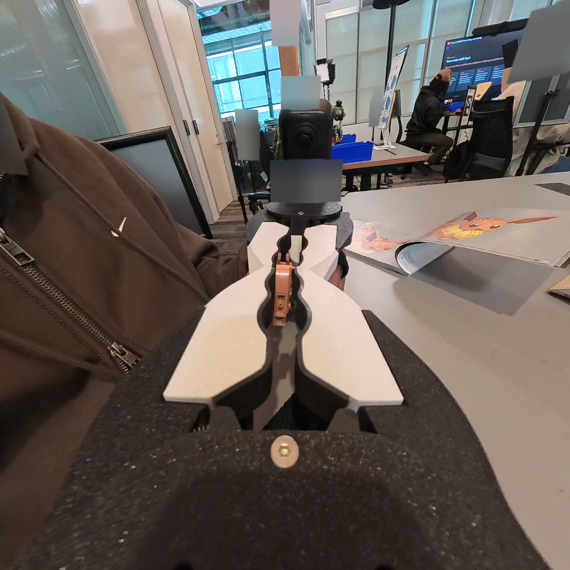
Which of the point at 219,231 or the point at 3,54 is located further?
the point at 219,231

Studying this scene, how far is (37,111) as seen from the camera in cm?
150.0

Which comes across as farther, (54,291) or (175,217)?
(175,217)

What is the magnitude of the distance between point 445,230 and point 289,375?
0.856 ft

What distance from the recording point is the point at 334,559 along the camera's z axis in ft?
0.124

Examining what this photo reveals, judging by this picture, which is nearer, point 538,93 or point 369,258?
point 369,258

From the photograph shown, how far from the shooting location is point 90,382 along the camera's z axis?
198 millimetres

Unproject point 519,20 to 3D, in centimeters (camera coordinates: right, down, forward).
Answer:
(363.7, -410.1, 369.4)

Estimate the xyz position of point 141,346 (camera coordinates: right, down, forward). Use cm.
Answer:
(-13.9, 5.9, 23.3)

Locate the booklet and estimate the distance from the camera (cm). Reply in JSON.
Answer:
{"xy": [462, 237], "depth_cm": 27.0}

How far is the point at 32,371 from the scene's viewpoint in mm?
167

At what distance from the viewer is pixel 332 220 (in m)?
0.212

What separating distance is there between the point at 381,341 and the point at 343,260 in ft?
0.458

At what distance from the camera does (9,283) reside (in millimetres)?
183

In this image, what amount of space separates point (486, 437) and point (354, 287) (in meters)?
0.195

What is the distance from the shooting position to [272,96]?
4.786 meters

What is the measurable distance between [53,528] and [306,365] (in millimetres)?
59

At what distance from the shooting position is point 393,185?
3638mm
